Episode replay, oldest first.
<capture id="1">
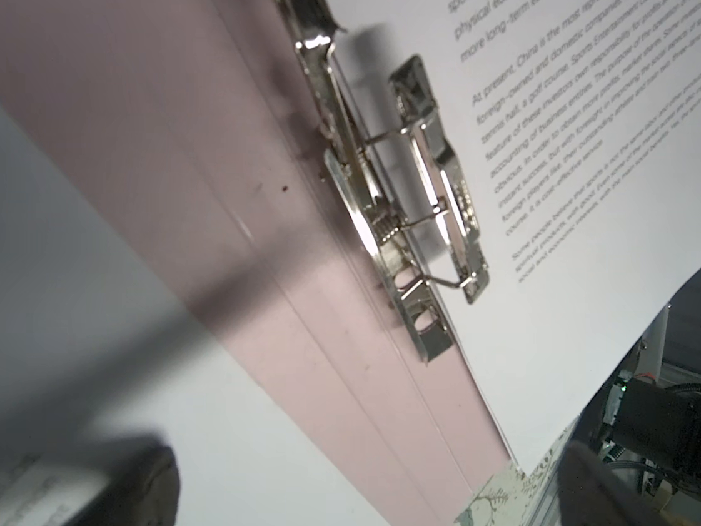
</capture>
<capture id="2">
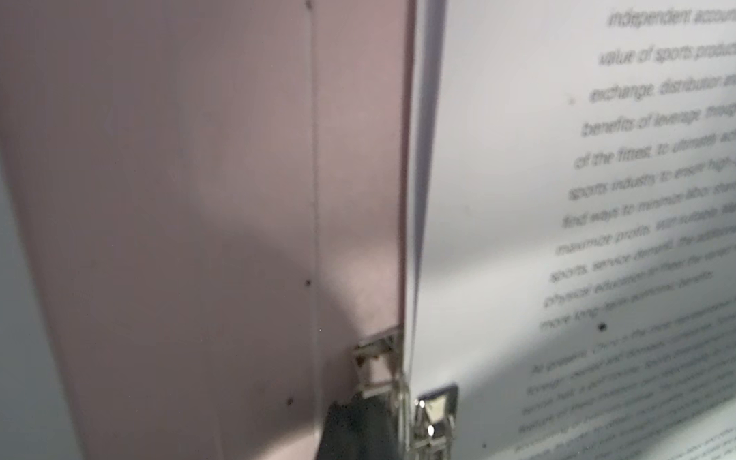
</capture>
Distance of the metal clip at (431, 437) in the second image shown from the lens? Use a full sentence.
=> The estimated depth of the metal clip at (431, 437) in the second image shown from the camera is 112 mm.
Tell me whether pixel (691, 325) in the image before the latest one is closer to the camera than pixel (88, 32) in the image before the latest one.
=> No.
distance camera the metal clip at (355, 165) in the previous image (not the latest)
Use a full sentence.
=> The metal clip at (355, 165) in the previous image (not the latest) lies at roughly 104 mm from the camera.
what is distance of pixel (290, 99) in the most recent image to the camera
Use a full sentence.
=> The depth of pixel (290, 99) in the most recent image is 65 mm.
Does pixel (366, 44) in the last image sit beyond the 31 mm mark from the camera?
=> Yes.
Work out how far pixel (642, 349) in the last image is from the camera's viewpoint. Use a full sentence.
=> The distance from the camera to pixel (642, 349) in the last image comes out to 129 mm.
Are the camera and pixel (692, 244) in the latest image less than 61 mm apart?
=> No.
